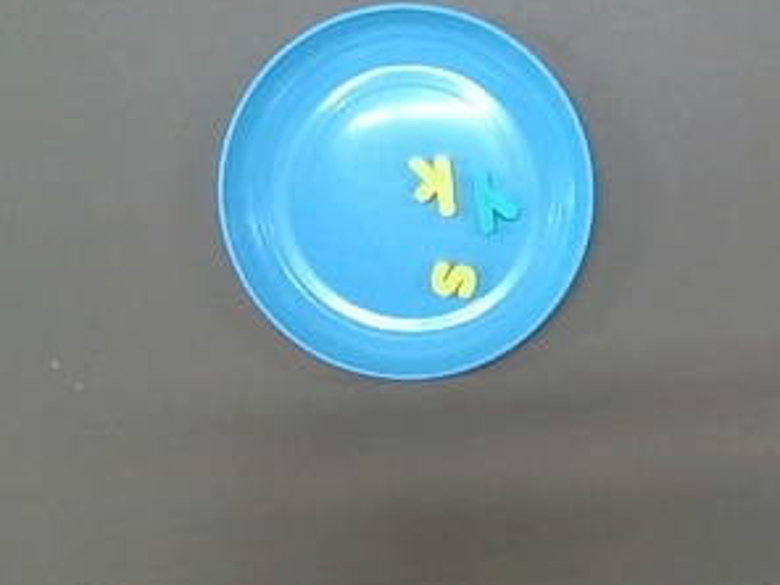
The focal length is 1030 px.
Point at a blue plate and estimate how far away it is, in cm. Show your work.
Position in the image: (407, 156)
Edge pixels: (405, 6), (405, 378)
Apparent span = 378 - 6 = 372 px
Actual span ≈ 19.6 cm
Depth = focal length * actual span / apparent span = 1030 * 19.6 / 372 = 54.3 cm
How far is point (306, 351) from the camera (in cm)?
56.4
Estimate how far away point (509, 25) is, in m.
0.55
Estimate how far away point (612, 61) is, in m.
0.55
